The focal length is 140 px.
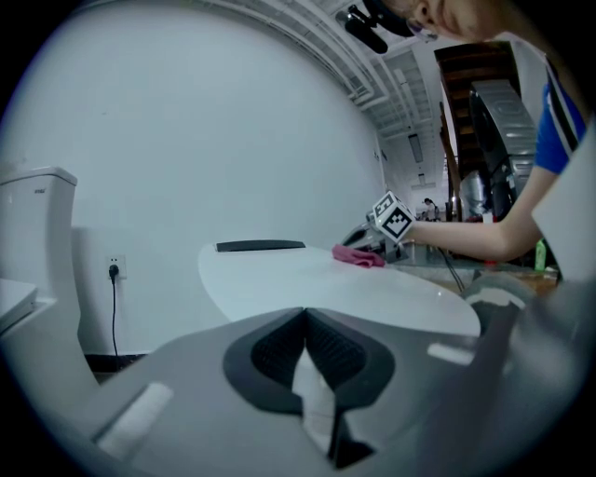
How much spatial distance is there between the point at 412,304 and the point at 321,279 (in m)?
0.136

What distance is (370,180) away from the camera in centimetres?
160.0

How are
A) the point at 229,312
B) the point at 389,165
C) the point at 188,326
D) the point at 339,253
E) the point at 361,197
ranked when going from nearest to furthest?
the point at 229,312 → the point at 339,253 → the point at 188,326 → the point at 361,197 → the point at 389,165

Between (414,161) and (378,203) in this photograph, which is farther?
(414,161)

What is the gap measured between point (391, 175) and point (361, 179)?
160.9 cm

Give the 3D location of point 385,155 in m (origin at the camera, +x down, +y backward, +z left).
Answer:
(-1.588, -2.271, -1.619)

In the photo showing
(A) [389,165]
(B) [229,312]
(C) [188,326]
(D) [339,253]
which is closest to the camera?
(B) [229,312]

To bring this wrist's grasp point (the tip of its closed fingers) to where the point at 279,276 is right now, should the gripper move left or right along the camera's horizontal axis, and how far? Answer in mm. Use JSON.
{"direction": "left", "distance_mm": 43}

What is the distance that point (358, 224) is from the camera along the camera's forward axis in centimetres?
130.7

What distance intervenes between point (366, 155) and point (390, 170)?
50.95 inches

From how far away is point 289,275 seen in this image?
227 millimetres

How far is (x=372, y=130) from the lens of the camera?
1983 millimetres

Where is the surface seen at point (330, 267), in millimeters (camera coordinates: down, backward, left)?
(66, -287, -59)

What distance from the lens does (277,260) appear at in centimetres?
30.7

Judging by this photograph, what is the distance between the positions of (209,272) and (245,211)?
0.453 metres

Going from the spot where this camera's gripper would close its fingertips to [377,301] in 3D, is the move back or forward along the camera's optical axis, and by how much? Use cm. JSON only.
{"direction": "forward", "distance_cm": 4.5}

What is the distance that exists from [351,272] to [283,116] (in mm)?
999

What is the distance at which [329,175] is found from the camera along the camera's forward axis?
102.3 centimetres

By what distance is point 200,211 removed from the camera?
1.576ft

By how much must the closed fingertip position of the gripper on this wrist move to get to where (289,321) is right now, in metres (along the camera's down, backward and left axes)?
(0.003, 0.026, 0.016)

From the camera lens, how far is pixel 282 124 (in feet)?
2.427

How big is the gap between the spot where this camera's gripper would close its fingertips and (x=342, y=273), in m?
0.162

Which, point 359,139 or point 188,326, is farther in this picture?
point 359,139

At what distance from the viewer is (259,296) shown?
5.93 inches

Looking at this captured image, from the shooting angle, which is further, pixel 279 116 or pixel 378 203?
pixel 279 116

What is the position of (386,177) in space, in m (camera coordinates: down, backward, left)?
(-1.046, -2.153, -1.503)

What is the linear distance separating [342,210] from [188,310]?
1162 mm
